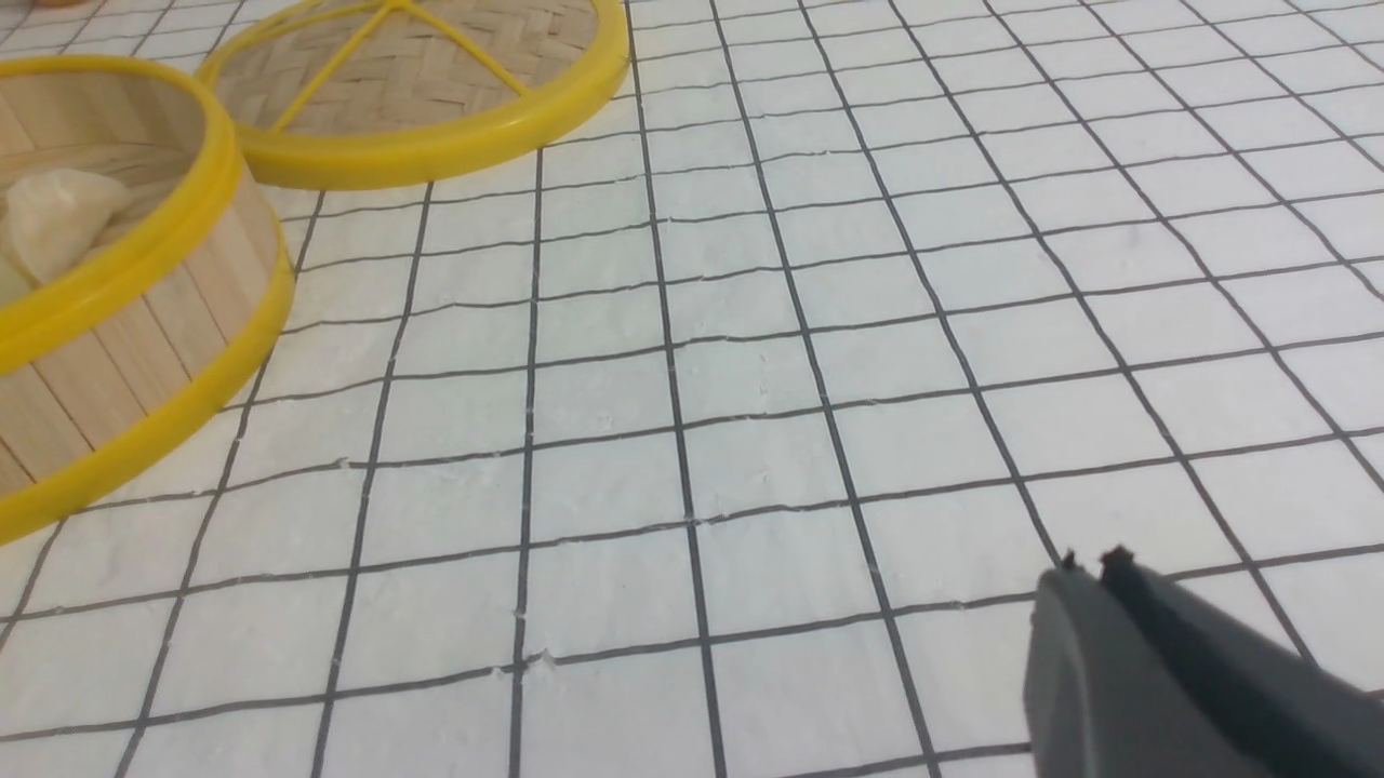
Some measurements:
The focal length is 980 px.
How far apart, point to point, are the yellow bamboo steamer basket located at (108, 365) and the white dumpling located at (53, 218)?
~9.0cm

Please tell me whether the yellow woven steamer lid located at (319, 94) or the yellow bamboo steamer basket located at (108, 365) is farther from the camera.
the yellow woven steamer lid

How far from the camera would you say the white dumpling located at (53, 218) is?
~34.8cm

